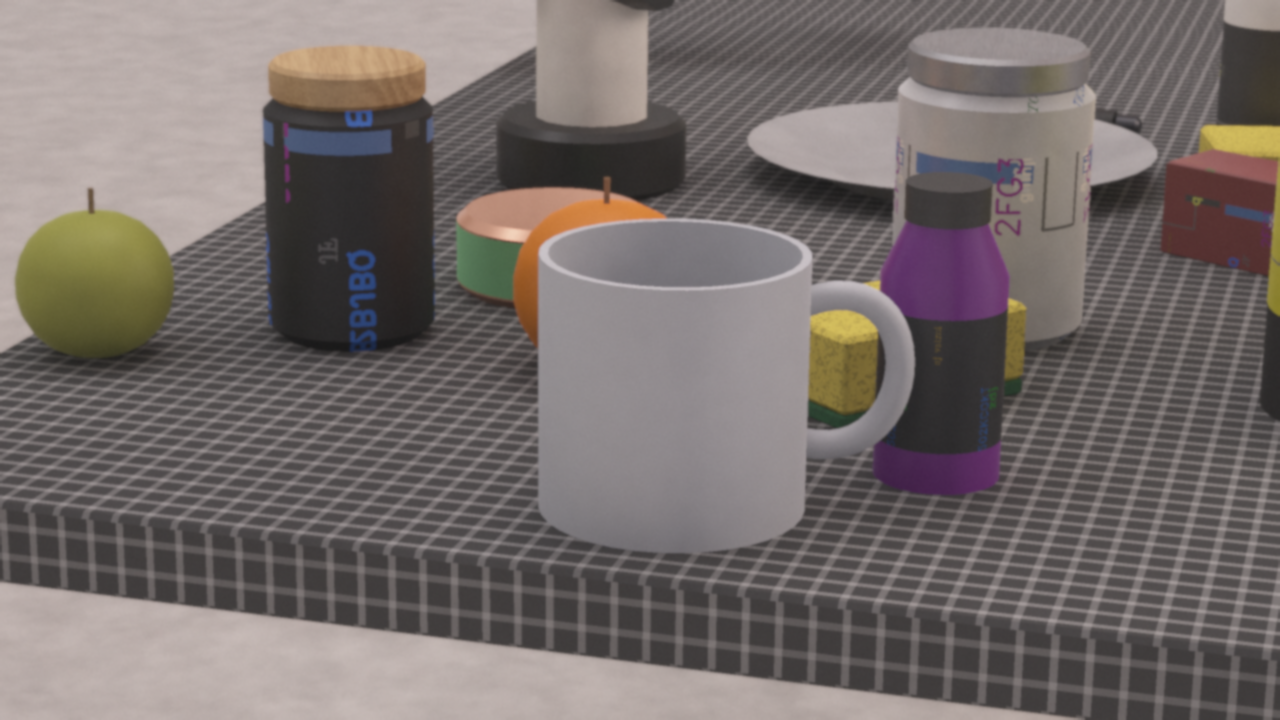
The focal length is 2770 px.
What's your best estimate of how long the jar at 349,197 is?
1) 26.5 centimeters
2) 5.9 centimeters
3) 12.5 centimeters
3)
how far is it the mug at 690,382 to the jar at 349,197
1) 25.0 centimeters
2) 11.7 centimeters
1)
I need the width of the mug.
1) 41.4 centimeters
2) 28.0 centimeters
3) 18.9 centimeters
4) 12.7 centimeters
4)
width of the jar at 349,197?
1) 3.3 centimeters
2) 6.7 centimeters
2)
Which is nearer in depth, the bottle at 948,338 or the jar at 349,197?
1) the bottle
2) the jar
1)
